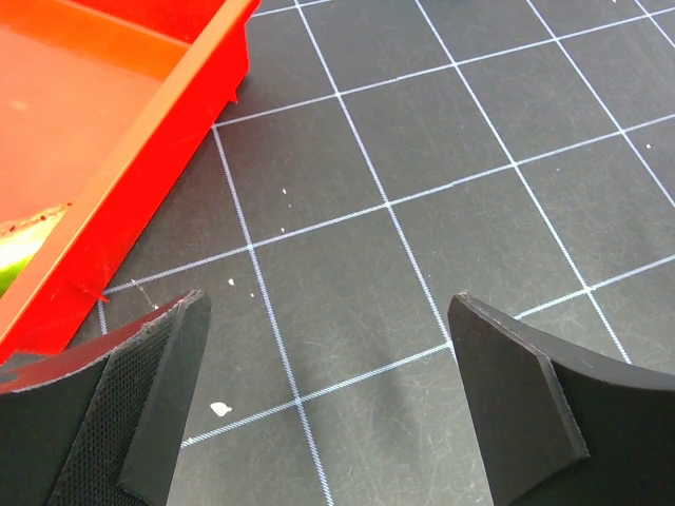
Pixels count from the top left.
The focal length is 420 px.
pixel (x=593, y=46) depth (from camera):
374 millimeters
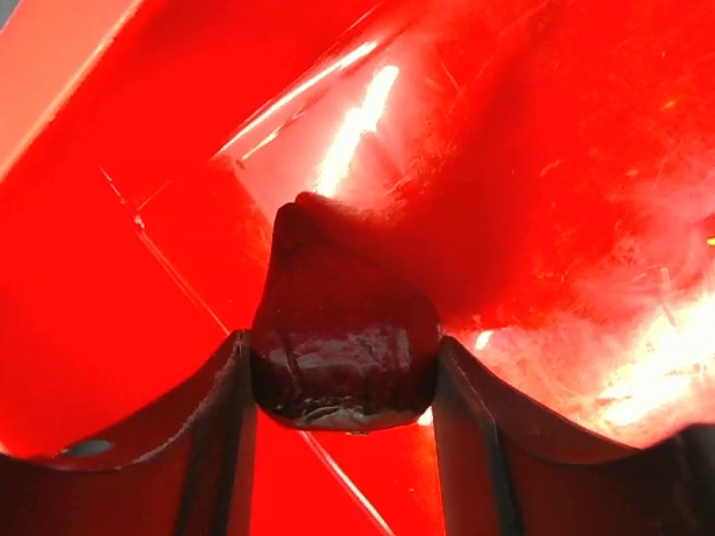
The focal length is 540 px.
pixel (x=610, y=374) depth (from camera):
151 millimeters
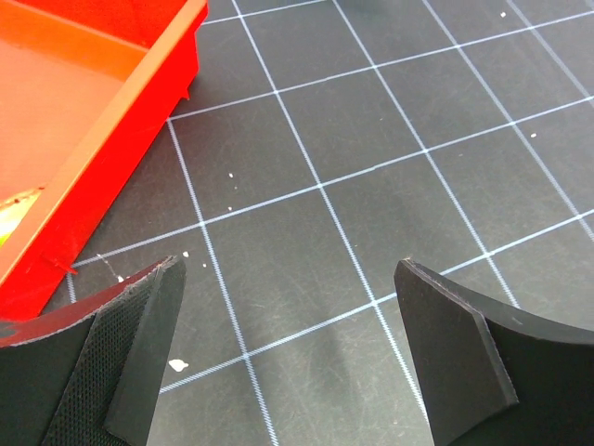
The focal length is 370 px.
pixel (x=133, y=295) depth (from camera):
104 millimeters
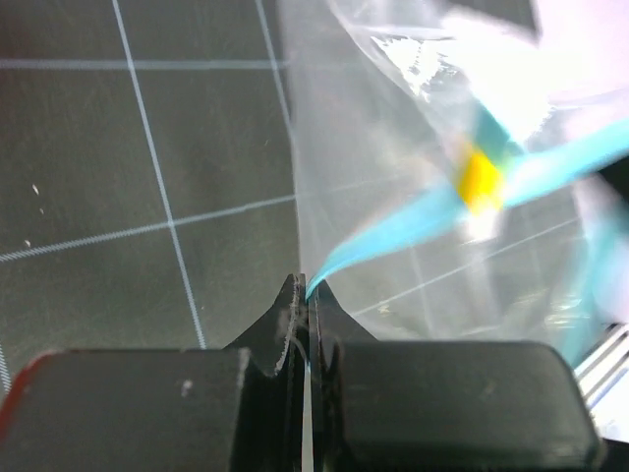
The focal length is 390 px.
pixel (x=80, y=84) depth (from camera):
235 millimeters
